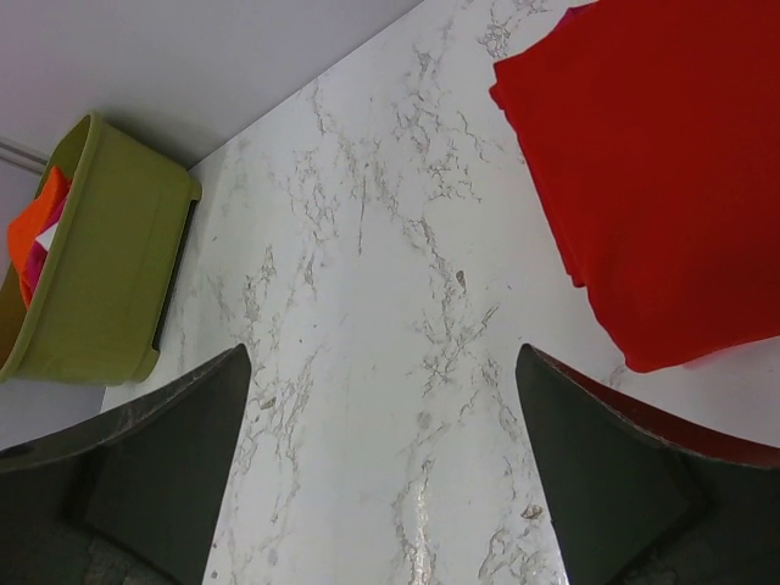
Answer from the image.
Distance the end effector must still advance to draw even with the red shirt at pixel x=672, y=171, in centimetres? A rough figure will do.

Roughly 9 centimetres.

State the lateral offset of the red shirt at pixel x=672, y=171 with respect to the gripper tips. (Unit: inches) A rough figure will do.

I'd say 5 inches to the right.

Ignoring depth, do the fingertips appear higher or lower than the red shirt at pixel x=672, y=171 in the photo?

The fingertips are lower in the photo.

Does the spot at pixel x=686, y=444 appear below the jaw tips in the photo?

Yes.

